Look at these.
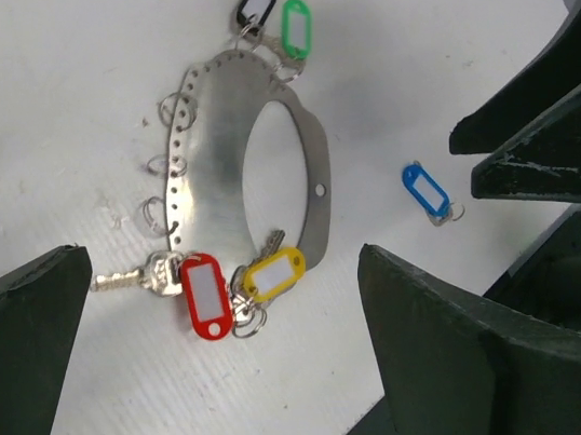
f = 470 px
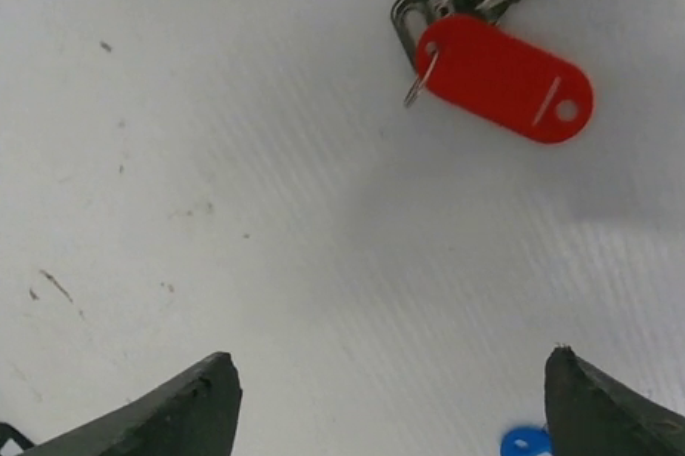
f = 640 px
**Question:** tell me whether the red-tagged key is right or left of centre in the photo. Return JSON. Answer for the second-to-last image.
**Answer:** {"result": "left"}

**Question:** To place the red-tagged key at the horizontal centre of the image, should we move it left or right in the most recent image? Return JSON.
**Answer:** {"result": "left"}

